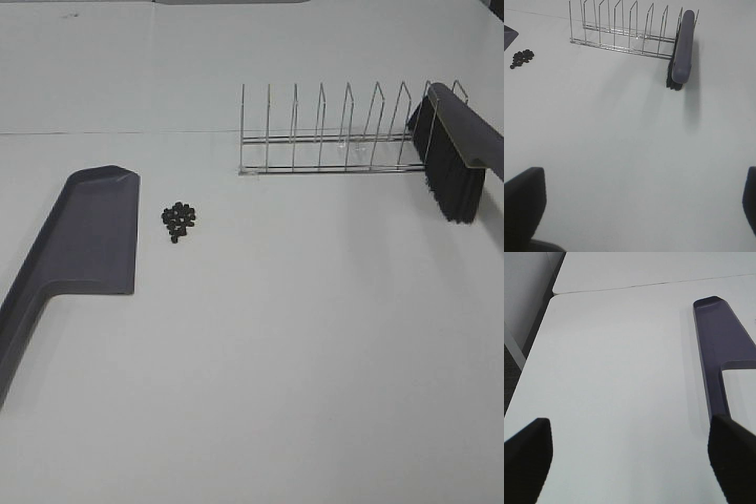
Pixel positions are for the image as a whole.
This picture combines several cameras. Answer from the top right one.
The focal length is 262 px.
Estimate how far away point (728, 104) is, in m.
0.545
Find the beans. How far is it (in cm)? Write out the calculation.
Location: (522, 57)
Opposite edges: (511, 63), (532, 52)
Span in pixels = √((532 − 511)² + (63 − 52)²) = 24 px
Actual span ≈ 5.4 cm
Depth = focal length × actual span / span in pixels = 262 × 5.4 / 24 = 59.0 cm
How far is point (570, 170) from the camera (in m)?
0.408
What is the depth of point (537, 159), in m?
0.417
